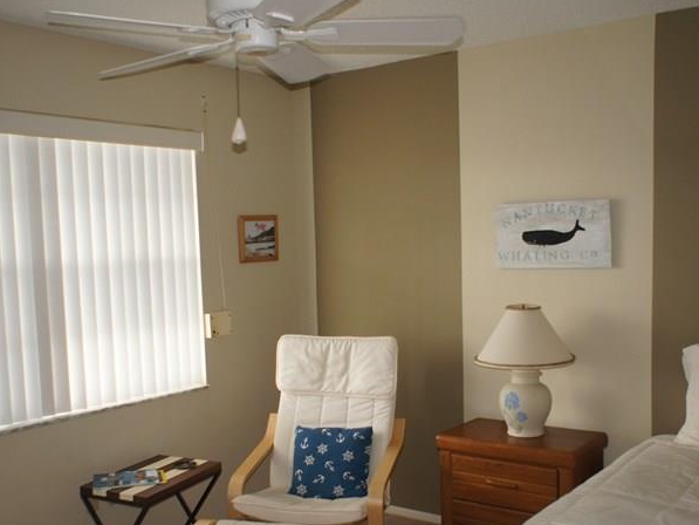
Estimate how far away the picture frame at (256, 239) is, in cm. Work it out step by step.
Edges: (258, 215), (258, 263)
Actual size ≈ 26.1 cm
Size in the image = 263 − 215 = 48 px
Focal length ≈ 800 px
Distance from the camera = focal length × actual size / size in the image = 800 × 26.1 / 48 = 435.0 cm
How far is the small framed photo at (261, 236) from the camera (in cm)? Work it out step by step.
Edges: (258, 214), (258, 263)
Actual size ≈ 26.2 cm
Size in the image = 263 − 214 = 49 px
Distance from the camera = focal length × actual size / size in the image = 800 × 26.2 / 49 = 427.8 cm
